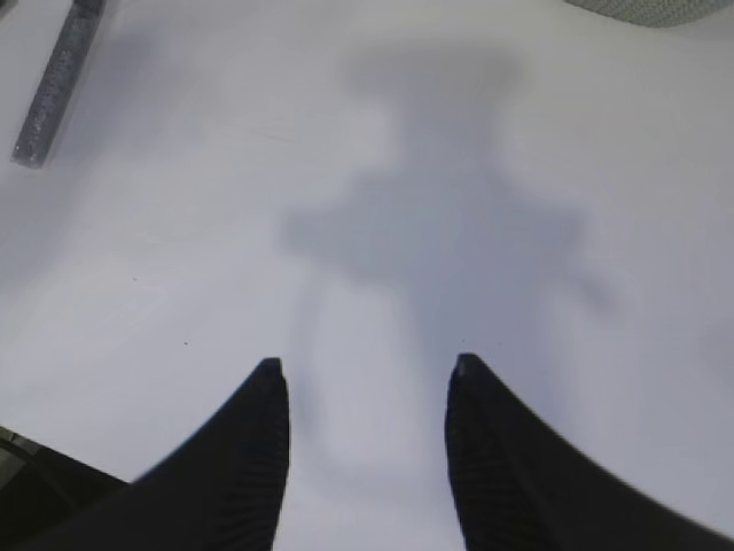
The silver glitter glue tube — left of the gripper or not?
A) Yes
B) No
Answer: A)
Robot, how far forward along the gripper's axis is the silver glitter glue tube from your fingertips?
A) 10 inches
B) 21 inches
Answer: A)
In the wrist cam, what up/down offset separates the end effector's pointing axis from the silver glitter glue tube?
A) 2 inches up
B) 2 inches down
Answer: A)
